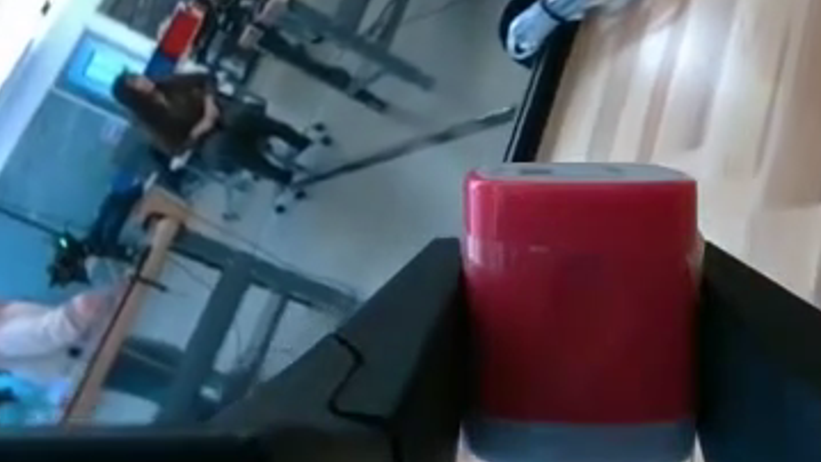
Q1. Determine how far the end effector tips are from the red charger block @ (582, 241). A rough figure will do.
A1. 1 in from the fingertips.

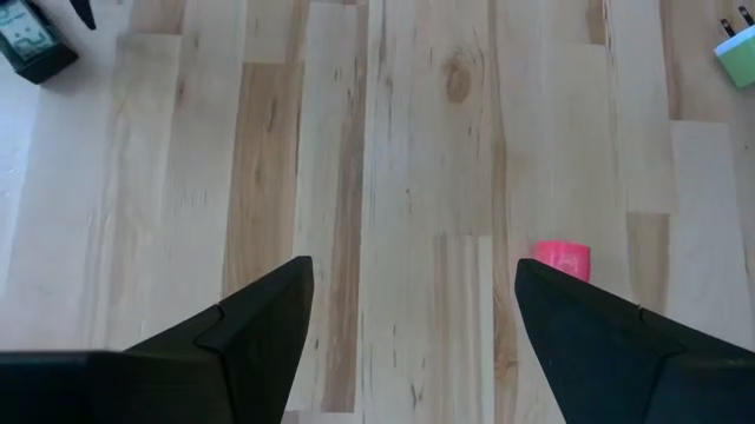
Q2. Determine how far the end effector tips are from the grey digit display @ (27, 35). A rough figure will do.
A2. 12 in from the fingertips.

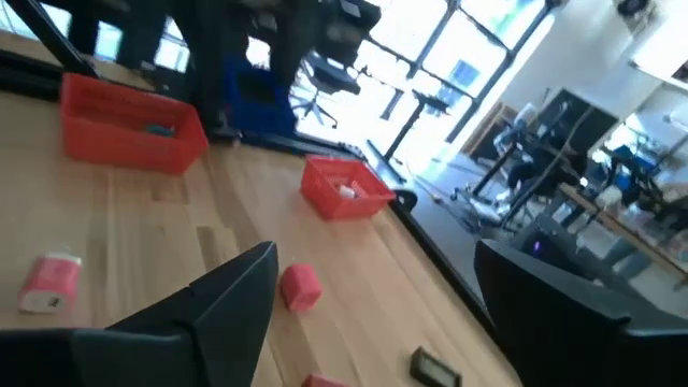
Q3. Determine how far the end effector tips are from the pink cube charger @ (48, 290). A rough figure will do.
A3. 11 in from the fingertips.

